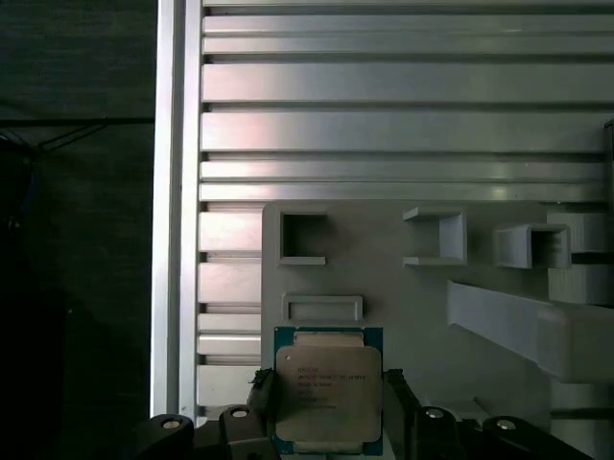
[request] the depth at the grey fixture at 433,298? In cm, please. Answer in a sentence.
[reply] The camera sees the grey fixture at 433,298 at a depth of 28.7 cm.
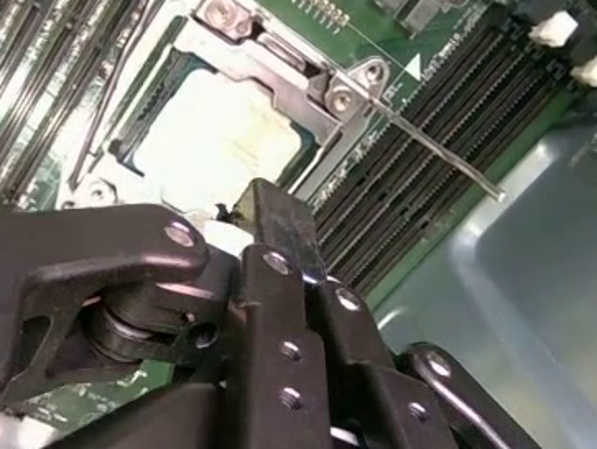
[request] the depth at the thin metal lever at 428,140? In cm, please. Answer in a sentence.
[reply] The camera sees the thin metal lever at 428,140 at a depth of 22.6 cm.
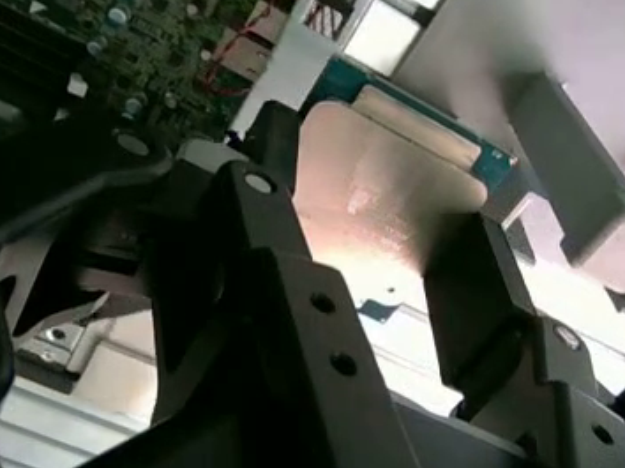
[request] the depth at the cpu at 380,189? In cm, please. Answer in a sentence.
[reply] The camera sees the cpu at 380,189 at a depth of 14.5 cm.
